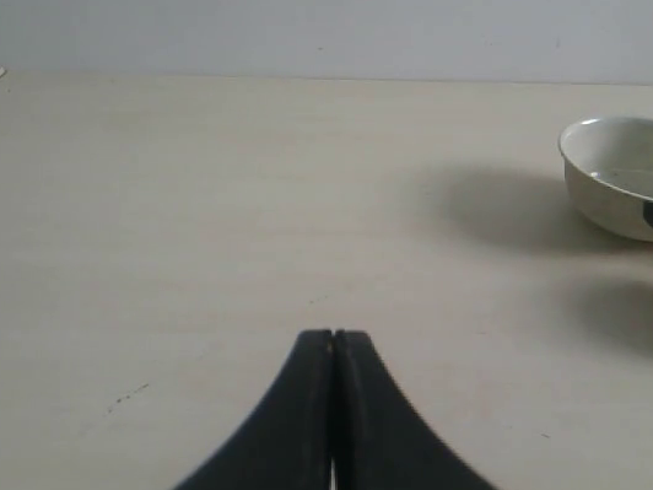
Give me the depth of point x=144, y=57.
648 millimetres
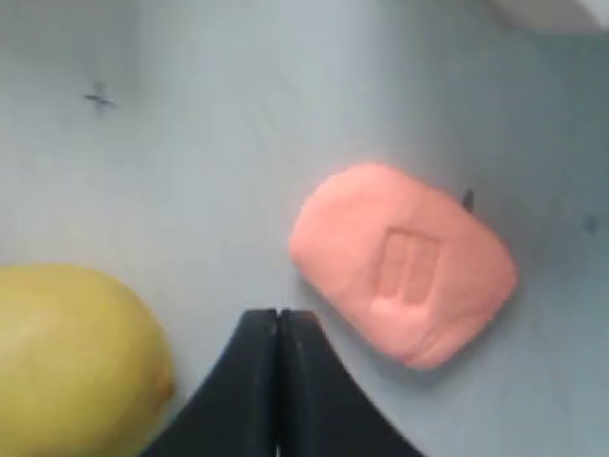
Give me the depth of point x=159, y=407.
158 millimetres
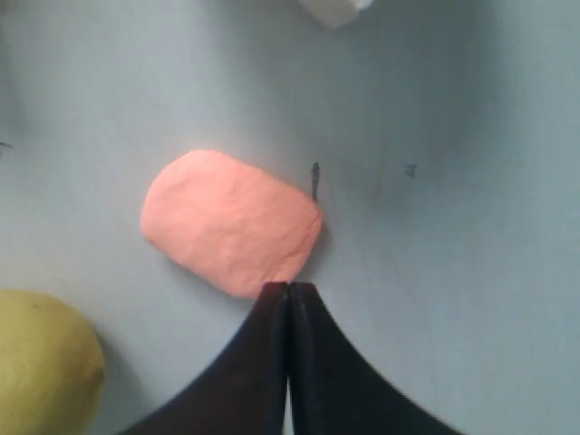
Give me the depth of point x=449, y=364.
172 millimetres
